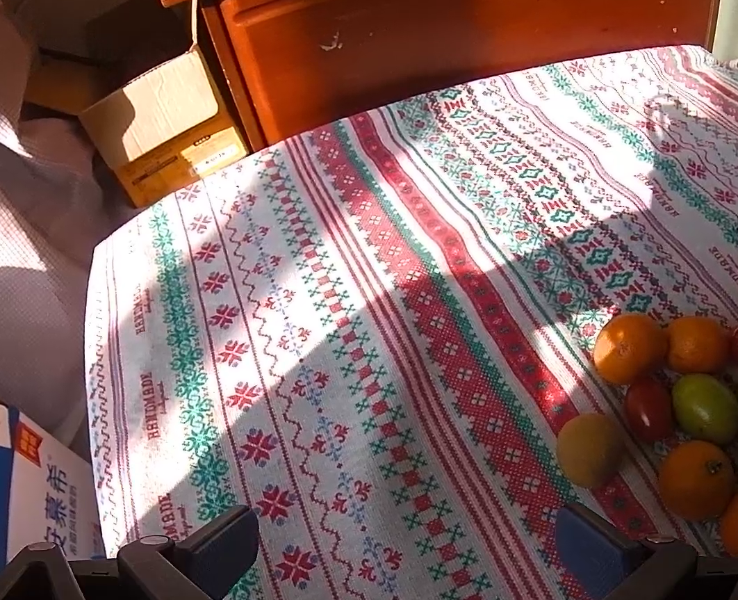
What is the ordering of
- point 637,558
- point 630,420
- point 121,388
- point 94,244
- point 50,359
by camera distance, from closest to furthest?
point 637,558
point 630,420
point 121,388
point 50,359
point 94,244

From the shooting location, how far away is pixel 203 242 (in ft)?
1.039

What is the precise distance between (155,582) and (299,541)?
0.121 meters

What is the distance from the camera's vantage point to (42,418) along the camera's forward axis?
44.0cm

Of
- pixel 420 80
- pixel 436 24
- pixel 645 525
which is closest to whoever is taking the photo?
pixel 645 525

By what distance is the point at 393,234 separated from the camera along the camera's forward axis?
28.7 centimetres

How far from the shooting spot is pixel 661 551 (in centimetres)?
7.9

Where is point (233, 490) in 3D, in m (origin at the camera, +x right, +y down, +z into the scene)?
(-0.059, 0.079, 0.204)

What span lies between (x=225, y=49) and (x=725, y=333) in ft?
1.087

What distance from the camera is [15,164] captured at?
1.174ft

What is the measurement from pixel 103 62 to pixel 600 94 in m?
0.614

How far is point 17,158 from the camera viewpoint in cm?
35.8

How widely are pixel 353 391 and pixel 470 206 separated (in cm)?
12.9

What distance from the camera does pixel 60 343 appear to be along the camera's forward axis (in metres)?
0.435

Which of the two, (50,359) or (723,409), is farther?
(50,359)

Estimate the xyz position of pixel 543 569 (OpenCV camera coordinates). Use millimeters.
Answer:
(63, 95, 160)

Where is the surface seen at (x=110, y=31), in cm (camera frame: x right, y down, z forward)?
(-35.2, -37.8, 57.6)

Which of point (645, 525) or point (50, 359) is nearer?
point (645, 525)

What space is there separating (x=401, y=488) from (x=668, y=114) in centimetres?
33.8

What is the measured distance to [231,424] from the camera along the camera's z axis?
0.224 m

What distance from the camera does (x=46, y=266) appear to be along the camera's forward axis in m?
0.398

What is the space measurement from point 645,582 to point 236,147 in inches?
20.11

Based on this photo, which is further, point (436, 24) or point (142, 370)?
point (436, 24)
